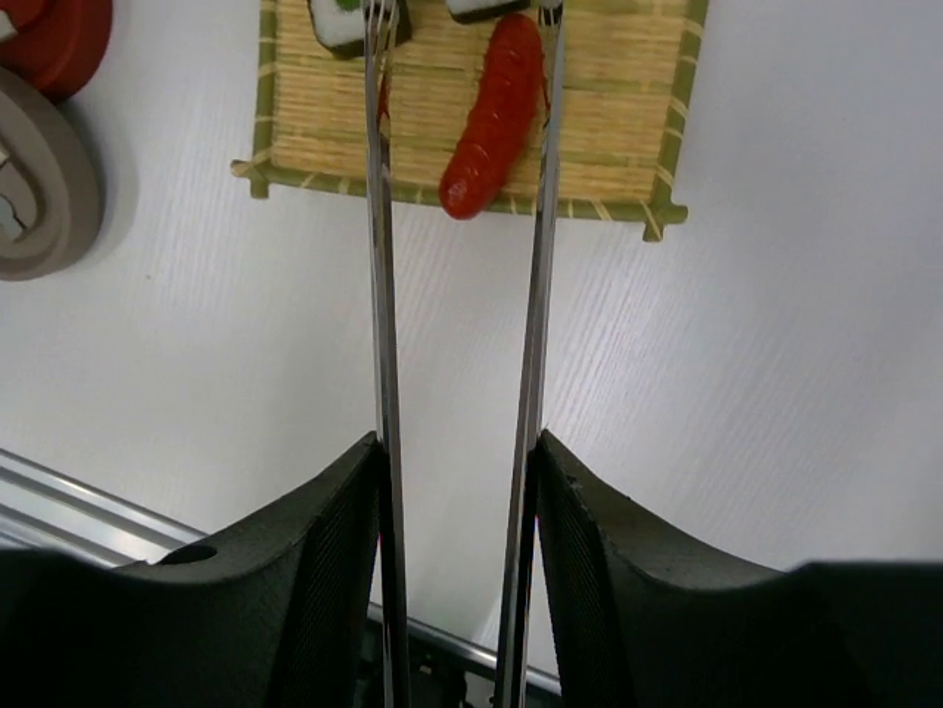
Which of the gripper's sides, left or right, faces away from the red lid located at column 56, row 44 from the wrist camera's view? right
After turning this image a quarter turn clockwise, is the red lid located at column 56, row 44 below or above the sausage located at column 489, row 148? above
